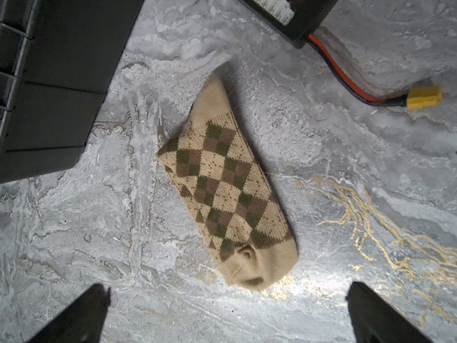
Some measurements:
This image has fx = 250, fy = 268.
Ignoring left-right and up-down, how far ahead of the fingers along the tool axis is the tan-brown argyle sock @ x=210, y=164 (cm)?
~14 cm
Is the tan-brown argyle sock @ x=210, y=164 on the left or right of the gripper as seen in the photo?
left
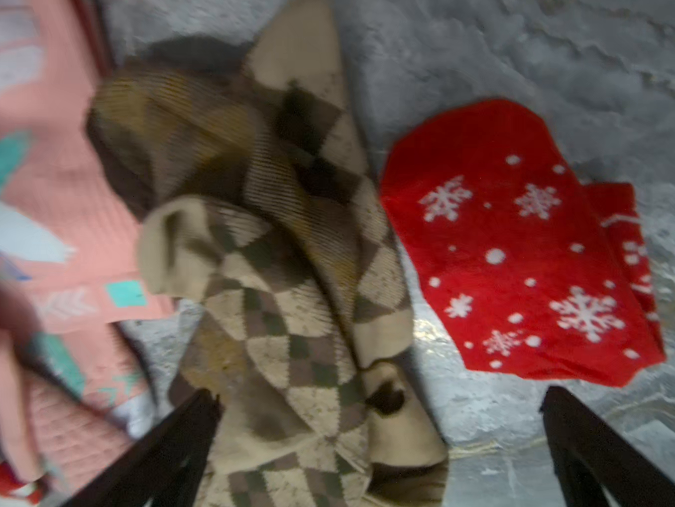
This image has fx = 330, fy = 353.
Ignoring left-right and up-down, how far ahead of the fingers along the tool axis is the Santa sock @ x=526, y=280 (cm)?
~6 cm
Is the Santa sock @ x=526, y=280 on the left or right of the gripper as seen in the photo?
right
